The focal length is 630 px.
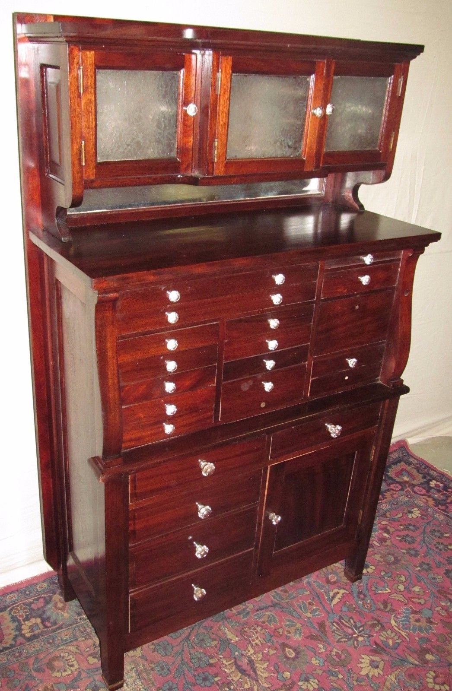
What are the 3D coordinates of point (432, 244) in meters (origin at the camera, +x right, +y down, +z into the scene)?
(0.98, -0.48, 2.99)

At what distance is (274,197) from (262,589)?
1.36m

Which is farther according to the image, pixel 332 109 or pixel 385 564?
pixel 385 564

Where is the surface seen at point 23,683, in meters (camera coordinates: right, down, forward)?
(-0.64, 1.07, 2.00)

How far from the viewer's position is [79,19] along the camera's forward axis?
5.43 ft

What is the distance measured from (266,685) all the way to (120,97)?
5.96 feet

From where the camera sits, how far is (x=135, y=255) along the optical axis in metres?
1.59

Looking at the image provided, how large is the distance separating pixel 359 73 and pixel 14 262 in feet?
3.89

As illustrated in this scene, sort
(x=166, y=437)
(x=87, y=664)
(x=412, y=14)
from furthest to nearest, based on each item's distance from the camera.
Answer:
(x=412, y=14), (x=87, y=664), (x=166, y=437)

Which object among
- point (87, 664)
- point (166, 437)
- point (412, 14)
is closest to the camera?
point (166, 437)

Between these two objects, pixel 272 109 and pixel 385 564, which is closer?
pixel 272 109

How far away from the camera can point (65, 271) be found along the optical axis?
5.49 feet

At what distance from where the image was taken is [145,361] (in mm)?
1623

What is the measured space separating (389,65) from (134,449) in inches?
54.2

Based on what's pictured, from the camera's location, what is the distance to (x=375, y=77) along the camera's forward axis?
1930mm

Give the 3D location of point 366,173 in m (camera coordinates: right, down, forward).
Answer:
(0.48, -0.59, 2.16)

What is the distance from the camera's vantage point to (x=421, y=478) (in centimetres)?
314

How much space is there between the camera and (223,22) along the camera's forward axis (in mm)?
2027

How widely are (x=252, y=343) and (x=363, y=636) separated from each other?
1203 millimetres

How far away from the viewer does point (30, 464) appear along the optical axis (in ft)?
7.38

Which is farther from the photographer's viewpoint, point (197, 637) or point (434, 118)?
point (434, 118)

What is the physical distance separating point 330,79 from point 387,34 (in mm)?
839

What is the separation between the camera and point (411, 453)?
10.9 feet
